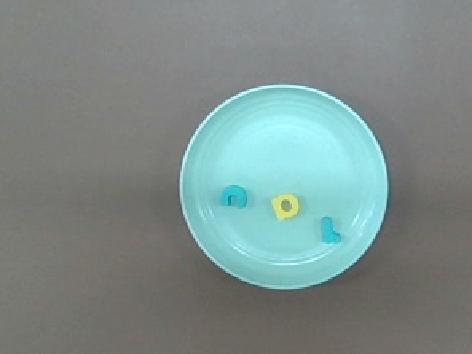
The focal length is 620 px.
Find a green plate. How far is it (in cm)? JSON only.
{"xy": [287, 129], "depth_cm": 59.7}
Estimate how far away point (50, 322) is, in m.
0.64
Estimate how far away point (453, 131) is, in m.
0.60
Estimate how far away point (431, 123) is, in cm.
59.5
